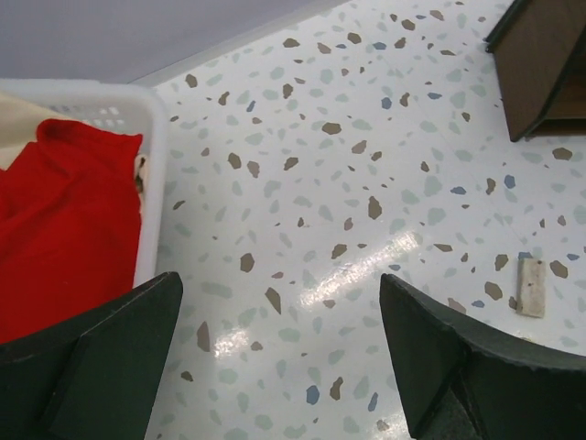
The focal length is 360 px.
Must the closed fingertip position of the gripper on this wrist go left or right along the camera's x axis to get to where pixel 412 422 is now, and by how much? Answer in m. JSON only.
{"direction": "right", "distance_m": 0.043}

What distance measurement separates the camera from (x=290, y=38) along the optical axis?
1.427 ft

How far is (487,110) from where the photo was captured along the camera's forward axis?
40.2 centimetres

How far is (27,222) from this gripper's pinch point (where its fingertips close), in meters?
0.181

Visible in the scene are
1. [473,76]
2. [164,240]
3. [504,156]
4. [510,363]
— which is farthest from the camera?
[473,76]

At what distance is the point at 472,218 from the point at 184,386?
1.057 feet

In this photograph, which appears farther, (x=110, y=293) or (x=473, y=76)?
(x=473, y=76)

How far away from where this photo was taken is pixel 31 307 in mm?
207

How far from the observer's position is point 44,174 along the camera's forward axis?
248mm

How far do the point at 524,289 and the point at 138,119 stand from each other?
378mm

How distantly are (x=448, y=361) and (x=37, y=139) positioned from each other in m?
0.292

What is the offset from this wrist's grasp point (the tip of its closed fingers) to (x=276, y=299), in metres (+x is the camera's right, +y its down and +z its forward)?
(-0.014, 0.049, 0.194)

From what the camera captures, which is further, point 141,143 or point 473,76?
point 473,76

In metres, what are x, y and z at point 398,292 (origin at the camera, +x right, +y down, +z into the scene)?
(0.034, 0.024, 0.121)

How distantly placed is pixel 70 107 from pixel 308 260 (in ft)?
0.815

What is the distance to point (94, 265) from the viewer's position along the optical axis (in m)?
0.228

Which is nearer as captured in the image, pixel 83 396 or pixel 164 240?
pixel 83 396

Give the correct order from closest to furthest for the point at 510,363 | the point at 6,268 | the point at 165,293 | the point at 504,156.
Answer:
the point at 510,363, the point at 165,293, the point at 6,268, the point at 504,156

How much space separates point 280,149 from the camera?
39.0cm

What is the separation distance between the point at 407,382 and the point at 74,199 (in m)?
0.229

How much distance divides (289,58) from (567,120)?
0.321 metres

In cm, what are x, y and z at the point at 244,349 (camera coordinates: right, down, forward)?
(-5.0, 11.7, 32.9)

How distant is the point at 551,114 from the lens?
0.350m

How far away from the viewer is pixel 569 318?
0.333 m

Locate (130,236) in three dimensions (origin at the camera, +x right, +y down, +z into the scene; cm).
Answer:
(-11.9, 1.0, 25.1)

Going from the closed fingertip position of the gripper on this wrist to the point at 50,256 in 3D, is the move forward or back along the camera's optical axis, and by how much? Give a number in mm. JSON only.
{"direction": "forward", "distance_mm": 72}

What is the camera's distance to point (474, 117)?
15.73 inches
